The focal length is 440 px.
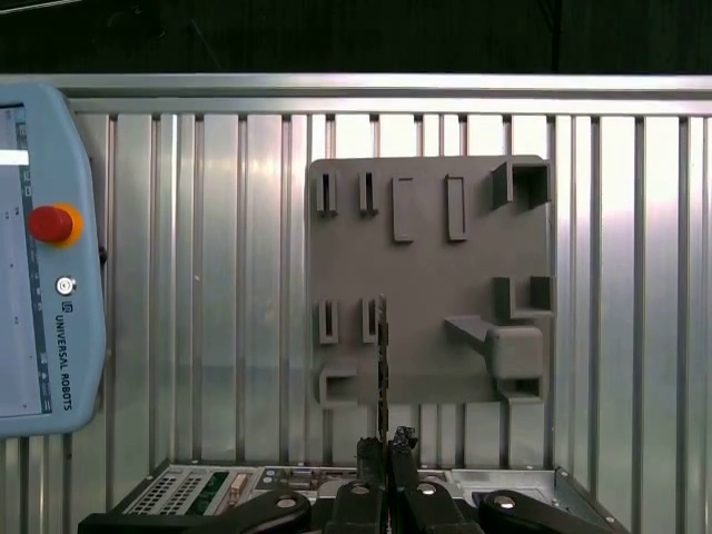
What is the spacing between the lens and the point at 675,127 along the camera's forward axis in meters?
0.39

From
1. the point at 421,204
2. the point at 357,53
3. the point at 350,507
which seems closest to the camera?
the point at 350,507

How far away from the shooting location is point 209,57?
3.952ft

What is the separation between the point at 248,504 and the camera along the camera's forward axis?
0.333 feet

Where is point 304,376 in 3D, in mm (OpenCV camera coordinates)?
(-46, 94, 394)

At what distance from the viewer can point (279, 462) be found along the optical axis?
39.5 cm

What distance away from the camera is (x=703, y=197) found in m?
0.39

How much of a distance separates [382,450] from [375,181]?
259mm

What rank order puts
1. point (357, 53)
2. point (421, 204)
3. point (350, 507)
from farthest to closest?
point (357, 53) > point (421, 204) > point (350, 507)

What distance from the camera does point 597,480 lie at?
0.39 meters

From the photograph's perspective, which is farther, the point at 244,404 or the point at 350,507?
the point at 244,404

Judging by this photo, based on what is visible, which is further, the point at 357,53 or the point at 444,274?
the point at 357,53

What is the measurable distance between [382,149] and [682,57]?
1300mm

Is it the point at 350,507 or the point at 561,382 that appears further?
the point at 561,382

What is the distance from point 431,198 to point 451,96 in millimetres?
97

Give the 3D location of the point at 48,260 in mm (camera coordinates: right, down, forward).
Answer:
(-255, -9, 361)

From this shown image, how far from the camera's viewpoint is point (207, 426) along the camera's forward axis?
39.6 cm

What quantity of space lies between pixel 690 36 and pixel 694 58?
0.209ft

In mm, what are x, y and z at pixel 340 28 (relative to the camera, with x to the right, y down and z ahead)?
(-41, -672, 1207)

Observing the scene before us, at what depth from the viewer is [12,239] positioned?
36.5cm

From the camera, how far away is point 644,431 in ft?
1.27

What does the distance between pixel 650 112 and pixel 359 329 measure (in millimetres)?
325

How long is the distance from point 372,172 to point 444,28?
1056 mm
